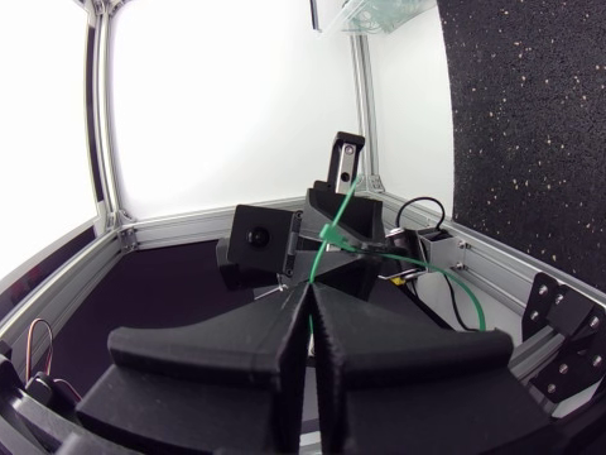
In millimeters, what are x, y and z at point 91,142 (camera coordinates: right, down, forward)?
(-580, -222, 601)

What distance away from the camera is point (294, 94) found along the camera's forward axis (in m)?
0.73

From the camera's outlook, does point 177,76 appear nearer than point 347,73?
Yes

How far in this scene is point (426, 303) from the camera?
0.64 m

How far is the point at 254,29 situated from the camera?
0.65m

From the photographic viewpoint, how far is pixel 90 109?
58.1 cm

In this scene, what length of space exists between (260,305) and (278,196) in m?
0.74

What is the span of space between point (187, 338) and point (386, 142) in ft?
2.46

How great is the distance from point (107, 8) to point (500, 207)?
108.1 centimetres

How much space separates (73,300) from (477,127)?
800mm

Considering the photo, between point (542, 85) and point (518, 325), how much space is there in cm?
35.6

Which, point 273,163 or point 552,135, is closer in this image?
point 552,135

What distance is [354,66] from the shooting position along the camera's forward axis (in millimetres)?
724

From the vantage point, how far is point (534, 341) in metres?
0.20

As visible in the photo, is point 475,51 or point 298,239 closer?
point 298,239

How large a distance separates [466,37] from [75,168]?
2.833 ft

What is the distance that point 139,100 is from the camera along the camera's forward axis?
64.8 cm

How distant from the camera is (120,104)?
2.088 feet

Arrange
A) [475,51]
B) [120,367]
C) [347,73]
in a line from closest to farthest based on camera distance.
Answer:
[120,367] → [475,51] → [347,73]

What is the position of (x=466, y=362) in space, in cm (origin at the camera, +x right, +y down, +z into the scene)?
(2.6, 2.3, 3.8)

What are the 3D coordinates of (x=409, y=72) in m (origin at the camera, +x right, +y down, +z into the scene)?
(0.232, -0.337, 0.532)

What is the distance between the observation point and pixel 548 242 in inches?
10.68

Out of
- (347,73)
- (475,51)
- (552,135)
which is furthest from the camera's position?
(347,73)
